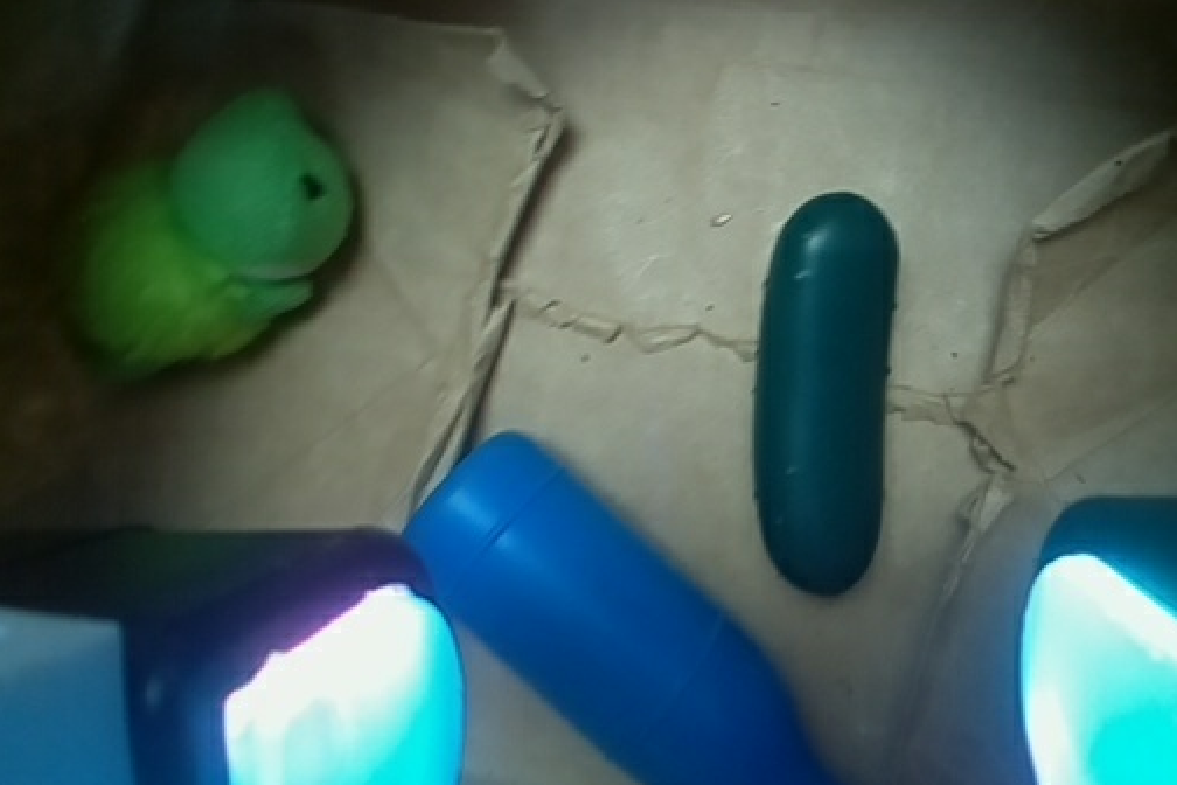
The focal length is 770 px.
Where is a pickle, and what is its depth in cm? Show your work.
Location: (825, 391)
Opposite edges: (810, 591), (834, 192)
Apparent size = sqrt((834 - 810)^2 + (591 - 192)^2) = 400 px
True size ≈ 7.2 cm
Distance = focal length * true size / apparent size = 770 * 7.2 / 400 = 13.9 cm
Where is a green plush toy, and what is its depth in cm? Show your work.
Location: (206, 241)
Opposite edges: (78, 324), (340, 162)
Apparent size = sqrt((340 - 78)^2 + (324 - 162)^2) = 308 px
True size ≈ 6.1 cm
Distance = focal length * true size / apparent size = 770 * 6.1 / 308 = 15.2 cm
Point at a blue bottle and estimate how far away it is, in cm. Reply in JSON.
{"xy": [615, 669], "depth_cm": 13.0}
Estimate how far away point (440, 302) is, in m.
0.165
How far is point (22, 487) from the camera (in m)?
0.157
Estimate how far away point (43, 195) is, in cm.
14.9
